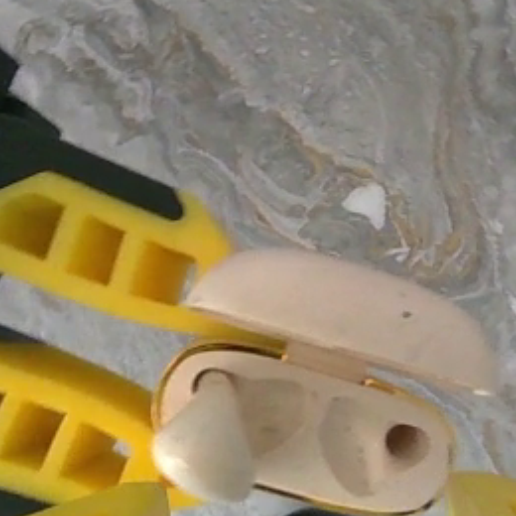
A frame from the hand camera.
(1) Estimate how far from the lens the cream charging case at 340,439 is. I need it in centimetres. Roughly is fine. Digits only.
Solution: 13
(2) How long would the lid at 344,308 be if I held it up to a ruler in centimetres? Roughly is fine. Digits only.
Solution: 5
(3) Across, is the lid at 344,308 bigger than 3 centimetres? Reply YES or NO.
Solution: NO
